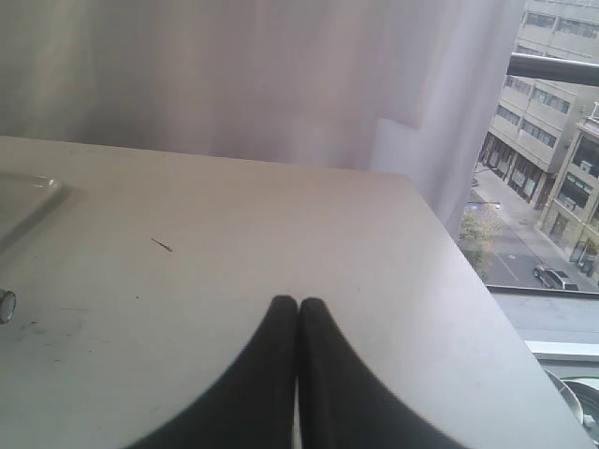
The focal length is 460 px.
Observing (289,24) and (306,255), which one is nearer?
(306,255)

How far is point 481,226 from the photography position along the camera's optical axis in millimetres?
2375

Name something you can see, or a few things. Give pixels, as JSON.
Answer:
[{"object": "window", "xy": [576, 191]}]

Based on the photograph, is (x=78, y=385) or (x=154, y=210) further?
(x=154, y=210)

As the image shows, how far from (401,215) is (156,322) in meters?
0.349

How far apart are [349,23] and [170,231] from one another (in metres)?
0.414

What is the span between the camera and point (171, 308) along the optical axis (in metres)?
0.404

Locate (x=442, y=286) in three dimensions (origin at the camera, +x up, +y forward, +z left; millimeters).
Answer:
(-84, 474, -147)

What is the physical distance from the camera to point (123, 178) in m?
0.630

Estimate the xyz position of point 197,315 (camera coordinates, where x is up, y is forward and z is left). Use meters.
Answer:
(-0.096, 0.399, 0.088)

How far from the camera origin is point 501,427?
32.4 cm

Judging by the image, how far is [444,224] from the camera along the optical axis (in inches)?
33.09

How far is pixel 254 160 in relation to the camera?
786mm

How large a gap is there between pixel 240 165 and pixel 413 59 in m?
0.317

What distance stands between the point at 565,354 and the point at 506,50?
1185 mm

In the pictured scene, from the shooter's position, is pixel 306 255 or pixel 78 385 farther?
pixel 306 255

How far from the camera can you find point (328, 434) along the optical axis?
61mm

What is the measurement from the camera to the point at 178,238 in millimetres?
507
